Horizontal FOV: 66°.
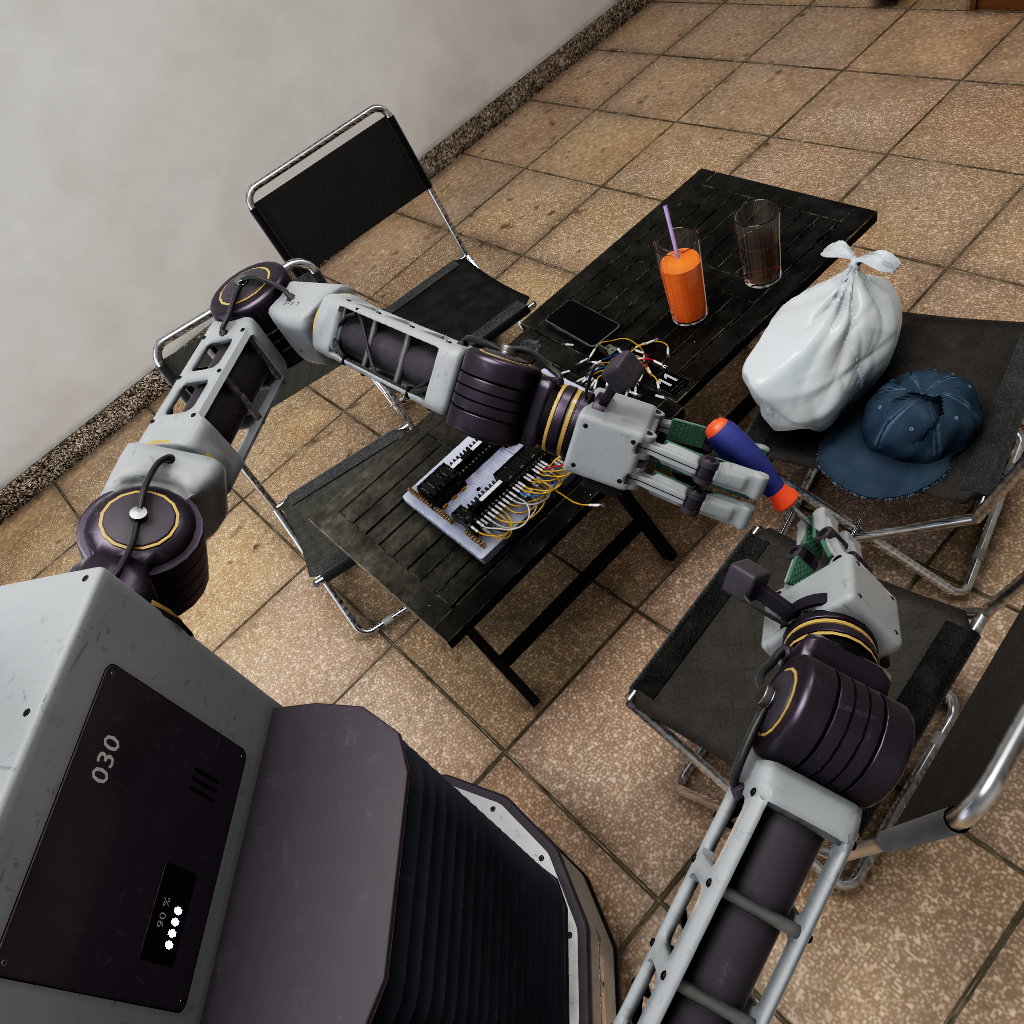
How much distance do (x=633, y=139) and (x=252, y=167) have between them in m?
1.348

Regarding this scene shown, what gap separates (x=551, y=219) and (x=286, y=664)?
5.664ft

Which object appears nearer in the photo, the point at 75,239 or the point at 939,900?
the point at 939,900

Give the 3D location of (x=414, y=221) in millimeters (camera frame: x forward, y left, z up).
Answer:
(2994, 372, 1108)

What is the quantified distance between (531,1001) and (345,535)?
0.804 metres

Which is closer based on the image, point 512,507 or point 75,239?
point 512,507

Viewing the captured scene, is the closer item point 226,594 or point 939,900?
point 939,900

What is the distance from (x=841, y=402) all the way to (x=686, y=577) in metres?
0.503

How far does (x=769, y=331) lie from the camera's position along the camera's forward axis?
1.355m

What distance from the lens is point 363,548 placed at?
139.6 centimetres

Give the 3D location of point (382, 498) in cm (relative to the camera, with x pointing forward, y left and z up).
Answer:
(145.8, 24.1, 2.5)

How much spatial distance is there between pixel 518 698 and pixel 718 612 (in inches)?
20.83

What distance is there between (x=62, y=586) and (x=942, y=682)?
1.078 meters

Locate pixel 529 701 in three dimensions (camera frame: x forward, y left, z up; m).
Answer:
(1.584, -0.035, -0.382)

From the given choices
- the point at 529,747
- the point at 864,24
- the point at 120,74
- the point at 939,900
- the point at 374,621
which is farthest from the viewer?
the point at 864,24

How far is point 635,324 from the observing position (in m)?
1.523

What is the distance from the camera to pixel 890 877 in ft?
4.026

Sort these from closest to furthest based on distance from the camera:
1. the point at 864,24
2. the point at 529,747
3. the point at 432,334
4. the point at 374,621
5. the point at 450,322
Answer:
the point at 432,334 < the point at 529,747 < the point at 374,621 < the point at 450,322 < the point at 864,24

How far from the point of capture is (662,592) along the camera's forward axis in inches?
65.62

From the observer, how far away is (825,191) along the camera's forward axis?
7.547 feet

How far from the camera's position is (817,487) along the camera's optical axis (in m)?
1.699

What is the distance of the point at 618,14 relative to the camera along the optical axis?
3.418 m

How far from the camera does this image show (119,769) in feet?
1.947
